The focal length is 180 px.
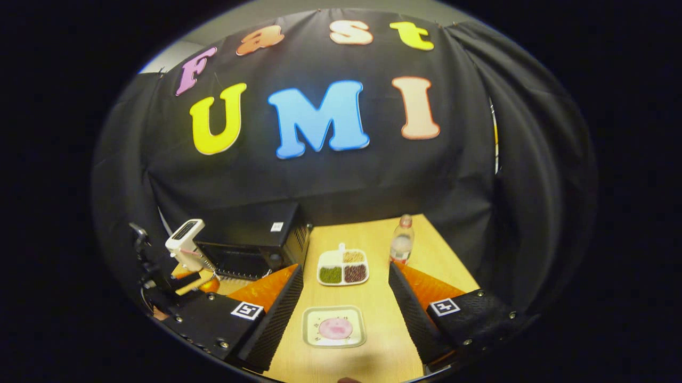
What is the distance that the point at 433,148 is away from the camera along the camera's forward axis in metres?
0.544

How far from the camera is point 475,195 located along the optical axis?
1.922ft

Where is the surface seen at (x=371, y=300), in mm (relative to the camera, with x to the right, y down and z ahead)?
(76, 311, 360)

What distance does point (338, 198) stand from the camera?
624 mm

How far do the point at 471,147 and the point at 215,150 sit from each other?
3.280 feet

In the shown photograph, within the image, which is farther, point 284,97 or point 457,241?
point 457,241

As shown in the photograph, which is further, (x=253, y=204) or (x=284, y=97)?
(x=253, y=204)

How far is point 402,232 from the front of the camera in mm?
366

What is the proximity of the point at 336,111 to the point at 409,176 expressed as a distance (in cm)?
36.6

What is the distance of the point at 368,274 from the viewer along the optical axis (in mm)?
439

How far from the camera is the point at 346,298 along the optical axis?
1.239 ft

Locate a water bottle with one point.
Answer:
[402,248]

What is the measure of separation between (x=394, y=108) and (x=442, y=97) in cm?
22.1

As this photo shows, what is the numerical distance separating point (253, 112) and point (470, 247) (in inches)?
44.60

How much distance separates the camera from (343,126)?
0.507 metres

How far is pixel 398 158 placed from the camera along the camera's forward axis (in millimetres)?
561

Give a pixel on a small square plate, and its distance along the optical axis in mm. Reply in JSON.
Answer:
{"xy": [315, 318], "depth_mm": 315}

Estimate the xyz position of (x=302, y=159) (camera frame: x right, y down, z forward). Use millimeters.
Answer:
(-130, -138, 549)

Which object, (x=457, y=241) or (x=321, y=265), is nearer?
(x=321, y=265)

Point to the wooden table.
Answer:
(373, 340)
